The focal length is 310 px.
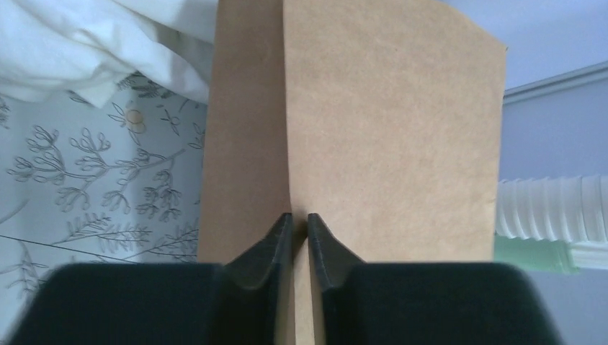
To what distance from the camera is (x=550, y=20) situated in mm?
395

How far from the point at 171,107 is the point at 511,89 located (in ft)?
2.54

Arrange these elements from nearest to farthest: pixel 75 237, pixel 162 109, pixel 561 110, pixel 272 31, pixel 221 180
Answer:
1. pixel 272 31
2. pixel 221 180
3. pixel 75 237
4. pixel 162 109
5. pixel 561 110

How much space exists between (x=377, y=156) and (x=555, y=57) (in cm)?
56.4

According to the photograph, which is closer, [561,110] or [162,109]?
[162,109]

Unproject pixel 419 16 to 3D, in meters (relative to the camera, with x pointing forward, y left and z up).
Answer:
(0.202, -0.076, 0.102)

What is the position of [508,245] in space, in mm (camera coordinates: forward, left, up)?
(572, -382, -136)

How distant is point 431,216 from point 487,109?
0.410ft

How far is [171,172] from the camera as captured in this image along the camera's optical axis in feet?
0.77

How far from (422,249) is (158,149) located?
20.4cm

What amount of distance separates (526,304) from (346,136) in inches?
5.39

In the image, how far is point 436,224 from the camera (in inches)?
8.93

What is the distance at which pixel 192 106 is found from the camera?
25.2 cm

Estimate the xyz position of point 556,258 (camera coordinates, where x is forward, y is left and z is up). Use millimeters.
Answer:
(530, -440, -150)

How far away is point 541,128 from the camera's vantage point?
0.70m

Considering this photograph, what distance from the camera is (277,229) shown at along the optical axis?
11.6 centimetres

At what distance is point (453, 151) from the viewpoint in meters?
0.24

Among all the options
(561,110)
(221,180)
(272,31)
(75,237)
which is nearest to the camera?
(272,31)

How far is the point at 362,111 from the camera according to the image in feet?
0.56

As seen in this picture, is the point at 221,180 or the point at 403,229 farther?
the point at 403,229

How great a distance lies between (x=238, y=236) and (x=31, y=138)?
0.453 ft

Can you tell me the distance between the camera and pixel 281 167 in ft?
0.47

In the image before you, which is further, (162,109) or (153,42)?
(162,109)
